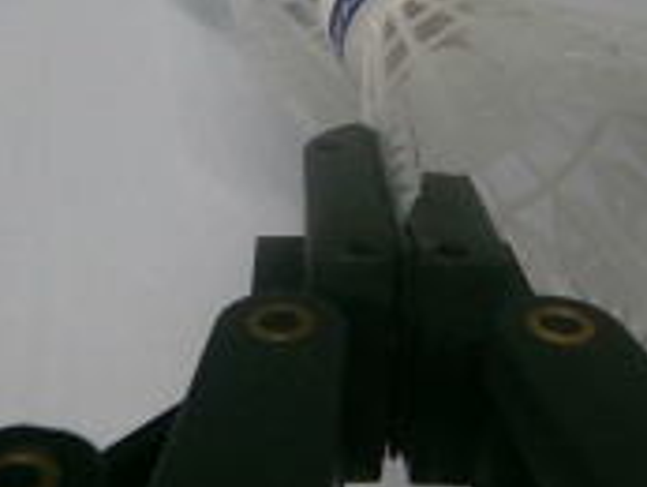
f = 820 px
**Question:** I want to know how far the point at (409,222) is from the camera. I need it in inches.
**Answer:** 3.5 inches

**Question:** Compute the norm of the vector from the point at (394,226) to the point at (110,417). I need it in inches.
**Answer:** 4.0 inches

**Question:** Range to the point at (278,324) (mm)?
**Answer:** 76 millimetres

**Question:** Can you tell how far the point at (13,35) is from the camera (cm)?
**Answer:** 21.1 centimetres

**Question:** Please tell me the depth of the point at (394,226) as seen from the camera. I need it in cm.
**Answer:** 8.9 centimetres

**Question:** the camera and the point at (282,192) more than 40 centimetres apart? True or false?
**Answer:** false

